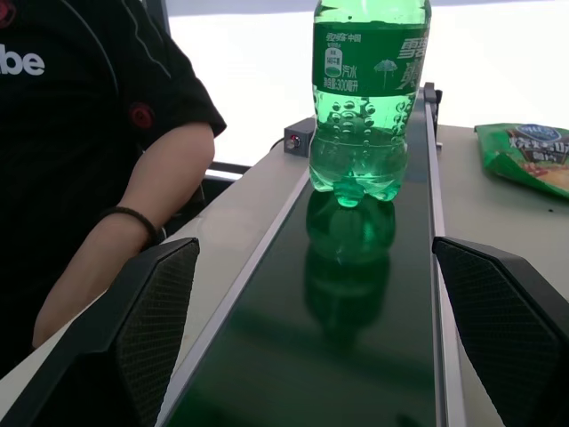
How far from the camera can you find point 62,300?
0.370 metres

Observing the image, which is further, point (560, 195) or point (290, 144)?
point (290, 144)

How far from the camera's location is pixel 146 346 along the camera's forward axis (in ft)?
0.220

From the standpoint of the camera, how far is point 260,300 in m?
0.149

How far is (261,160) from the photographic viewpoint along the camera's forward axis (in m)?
0.448

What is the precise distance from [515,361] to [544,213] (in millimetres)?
334

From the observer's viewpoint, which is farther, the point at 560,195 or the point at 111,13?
the point at 111,13

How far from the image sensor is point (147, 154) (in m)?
0.484

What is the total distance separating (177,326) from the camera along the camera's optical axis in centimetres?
8.5

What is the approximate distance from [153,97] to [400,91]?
0.415 meters

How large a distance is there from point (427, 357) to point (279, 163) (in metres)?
0.341

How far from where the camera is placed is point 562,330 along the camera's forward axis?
0.057 m

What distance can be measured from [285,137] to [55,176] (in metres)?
0.291

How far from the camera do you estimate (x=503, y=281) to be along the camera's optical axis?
0.229 feet

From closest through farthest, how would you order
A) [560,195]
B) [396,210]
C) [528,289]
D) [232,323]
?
1. [528,289]
2. [232,323]
3. [396,210]
4. [560,195]

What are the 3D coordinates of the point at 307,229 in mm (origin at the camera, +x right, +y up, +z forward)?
(13, -8, 197)

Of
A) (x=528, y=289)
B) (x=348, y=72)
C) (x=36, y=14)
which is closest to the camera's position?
(x=528, y=289)

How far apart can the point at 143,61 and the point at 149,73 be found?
16mm

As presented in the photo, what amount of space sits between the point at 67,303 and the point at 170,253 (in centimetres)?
36.0

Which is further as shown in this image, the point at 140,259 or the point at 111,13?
the point at 111,13

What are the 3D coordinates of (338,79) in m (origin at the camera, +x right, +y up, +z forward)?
(0.028, 0.069, 0.177)

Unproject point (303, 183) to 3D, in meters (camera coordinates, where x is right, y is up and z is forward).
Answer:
(0.014, 0.022, 0.244)

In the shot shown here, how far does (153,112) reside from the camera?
502 mm
